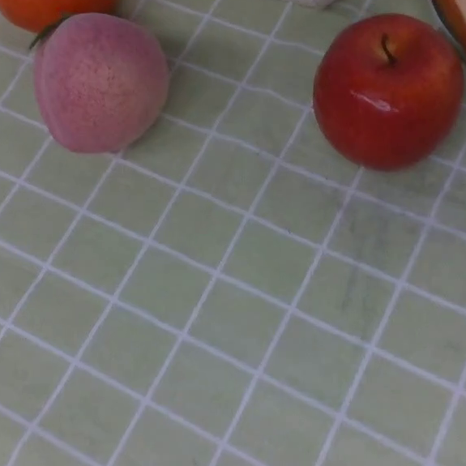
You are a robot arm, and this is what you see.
**Should the camera swing right or left to bring the peach toward the centre of the view?
[A] left
[B] right**
[A] left

**Does the peach fall inside the left half of the frame?
[A] yes
[B] no**
[A] yes

